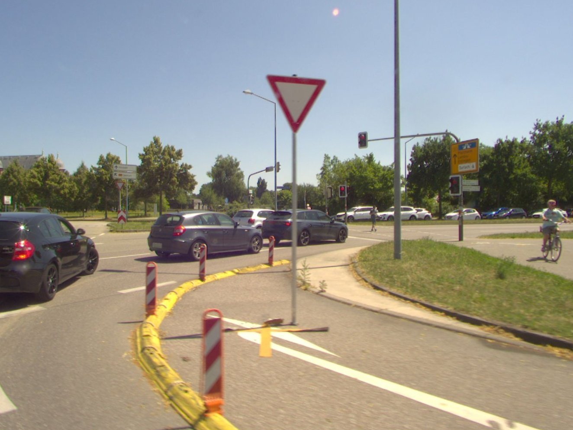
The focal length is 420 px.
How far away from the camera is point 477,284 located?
29.7 ft

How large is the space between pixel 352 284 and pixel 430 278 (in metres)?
1.56

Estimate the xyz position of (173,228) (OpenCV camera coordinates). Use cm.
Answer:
(-319, 38, 1171)

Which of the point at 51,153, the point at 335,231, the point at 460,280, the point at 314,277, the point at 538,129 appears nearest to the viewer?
the point at 460,280

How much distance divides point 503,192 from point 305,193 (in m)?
30.9

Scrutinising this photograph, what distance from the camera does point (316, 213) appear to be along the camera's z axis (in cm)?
5814

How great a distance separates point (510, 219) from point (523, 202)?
28870 millimetres

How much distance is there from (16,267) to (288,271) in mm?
6254

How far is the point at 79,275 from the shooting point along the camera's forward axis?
8.97 metres

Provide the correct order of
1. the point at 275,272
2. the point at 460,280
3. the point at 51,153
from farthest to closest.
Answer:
the point at 51,153
the point at 275,272
the point at 460,280

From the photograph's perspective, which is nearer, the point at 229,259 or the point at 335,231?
the point at 229,259

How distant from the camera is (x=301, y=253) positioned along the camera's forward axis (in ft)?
48.6

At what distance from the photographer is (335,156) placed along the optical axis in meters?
55.6

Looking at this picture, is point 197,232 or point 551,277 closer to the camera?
point 551,277

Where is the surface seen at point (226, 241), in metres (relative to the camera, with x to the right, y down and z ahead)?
(-1.87, 0.81, 13.13)

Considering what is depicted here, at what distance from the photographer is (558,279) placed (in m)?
9.88

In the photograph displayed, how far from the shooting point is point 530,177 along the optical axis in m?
60.3

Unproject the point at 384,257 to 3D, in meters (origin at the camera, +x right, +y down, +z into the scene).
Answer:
(2.80, 1.18, 12.87)

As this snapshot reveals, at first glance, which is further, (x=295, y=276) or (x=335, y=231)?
(x=335, y=231)

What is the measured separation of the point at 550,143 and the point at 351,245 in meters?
55.9

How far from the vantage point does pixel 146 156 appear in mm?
50617

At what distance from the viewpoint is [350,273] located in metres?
10.3

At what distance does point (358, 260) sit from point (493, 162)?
5505 cm
